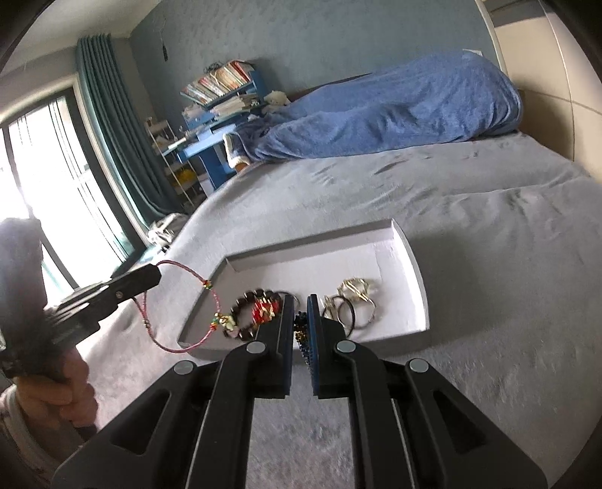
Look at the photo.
For this image, determine the depth of pixel <117, 244>.
Options: 260.8 cm | 402.7 cm | 168.9 cm
Answer: 168.9 cm
Which sits further from the lens, pixel <137, 322> or pixel <262, 105>?
Options: pixel <137, 322> | pixel <262, 105>
Answer: pixel <262, 105>
Estimate the real-world distance between pixel <450, 193> and pixel <137, 322>.
Options: 37.6 cm | 11.1 cm | 69.1 cm | 20.4 cm
Answer: 69.1 cm
does pixel <355, 277> sit further than 50 cm away from the lens
Options: No | Yes
Answer: No
Tell me how far into the scene pixel <279, 193> sits, measured from the camera.
Options: 541.4 cm | 137.3 cm | 272.6 cm | 69.1 cm
Answer: 69.1 cm
